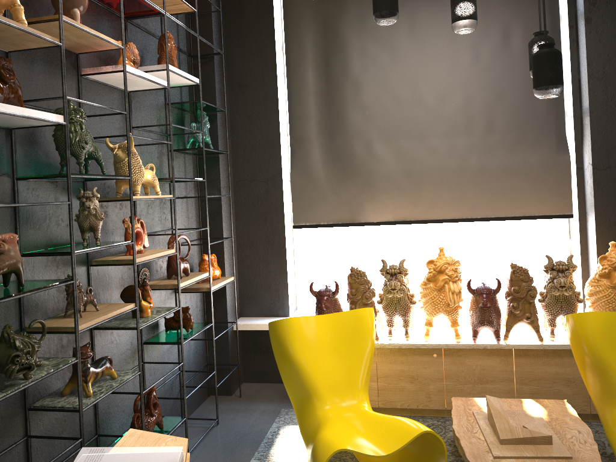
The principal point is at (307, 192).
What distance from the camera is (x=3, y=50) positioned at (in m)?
2.29

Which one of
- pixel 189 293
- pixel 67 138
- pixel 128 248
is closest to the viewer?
pixel 67 138

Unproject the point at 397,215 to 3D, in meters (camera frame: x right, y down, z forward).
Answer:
(0.72, 0.18, 4.29)

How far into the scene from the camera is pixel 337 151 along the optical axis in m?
4.36

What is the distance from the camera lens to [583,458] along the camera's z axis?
2.45 m

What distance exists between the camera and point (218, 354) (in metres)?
4.29

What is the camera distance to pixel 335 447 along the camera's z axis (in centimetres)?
242

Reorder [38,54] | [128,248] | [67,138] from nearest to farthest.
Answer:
[67,138] → [38,54] → [128,248]

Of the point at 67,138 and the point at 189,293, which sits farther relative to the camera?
the point at 189,293

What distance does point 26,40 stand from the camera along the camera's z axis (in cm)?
217

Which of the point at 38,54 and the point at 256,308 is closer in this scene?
the point at 38,54

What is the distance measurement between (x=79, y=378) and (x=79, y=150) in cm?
100

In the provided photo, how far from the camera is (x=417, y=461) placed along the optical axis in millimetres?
2752

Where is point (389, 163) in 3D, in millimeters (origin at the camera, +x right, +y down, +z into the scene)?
(655, -234, 4276)

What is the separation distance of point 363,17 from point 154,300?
106 inches

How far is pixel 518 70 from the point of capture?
4.09m

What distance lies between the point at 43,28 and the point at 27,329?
4.40 feet

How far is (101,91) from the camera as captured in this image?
9.88 feet

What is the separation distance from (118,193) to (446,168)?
2490 mm

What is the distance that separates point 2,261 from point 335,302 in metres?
2.25

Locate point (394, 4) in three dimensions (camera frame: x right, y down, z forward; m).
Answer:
(0.41, -0.88, 2.51)

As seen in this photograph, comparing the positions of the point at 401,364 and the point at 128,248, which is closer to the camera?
the point at 128,248

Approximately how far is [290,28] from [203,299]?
7.68ft
